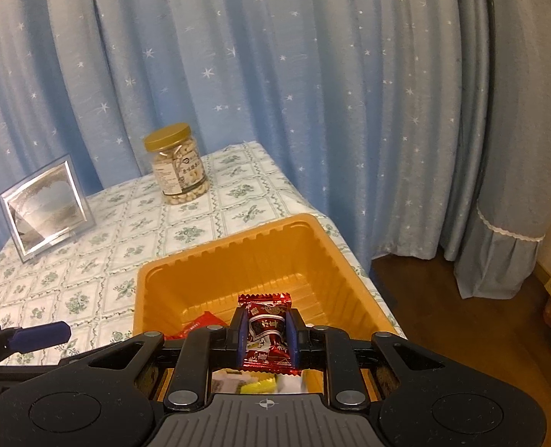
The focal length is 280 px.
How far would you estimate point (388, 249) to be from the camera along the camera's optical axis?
4.376 feet

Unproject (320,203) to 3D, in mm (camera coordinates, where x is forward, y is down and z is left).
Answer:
(1048, -75, -164)

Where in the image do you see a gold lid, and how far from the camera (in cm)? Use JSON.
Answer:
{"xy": [168, 137], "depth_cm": 48.3}

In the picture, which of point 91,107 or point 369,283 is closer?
point 369,283

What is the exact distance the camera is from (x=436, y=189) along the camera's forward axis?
1070 millimetres

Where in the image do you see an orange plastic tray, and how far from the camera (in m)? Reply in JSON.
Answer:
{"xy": [229, 258], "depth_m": 0.323}

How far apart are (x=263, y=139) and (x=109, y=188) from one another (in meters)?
0.47

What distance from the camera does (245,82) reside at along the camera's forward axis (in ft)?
2.28

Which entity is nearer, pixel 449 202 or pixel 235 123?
pixel 235 123

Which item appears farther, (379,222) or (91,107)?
(379,222)

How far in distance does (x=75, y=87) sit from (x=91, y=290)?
1.745 ft

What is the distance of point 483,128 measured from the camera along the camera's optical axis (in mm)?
847

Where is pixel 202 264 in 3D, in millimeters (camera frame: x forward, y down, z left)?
(318, 46, 83)

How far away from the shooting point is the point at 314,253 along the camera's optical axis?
0.31 meters

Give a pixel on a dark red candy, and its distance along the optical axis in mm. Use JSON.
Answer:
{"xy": [267, 326], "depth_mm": 131}

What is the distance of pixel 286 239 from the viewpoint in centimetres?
33.3

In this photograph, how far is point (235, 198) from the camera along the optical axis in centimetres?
51.8

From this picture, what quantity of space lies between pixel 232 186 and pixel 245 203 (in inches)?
3.24

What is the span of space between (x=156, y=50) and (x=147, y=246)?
1.810ft

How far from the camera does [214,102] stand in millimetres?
711
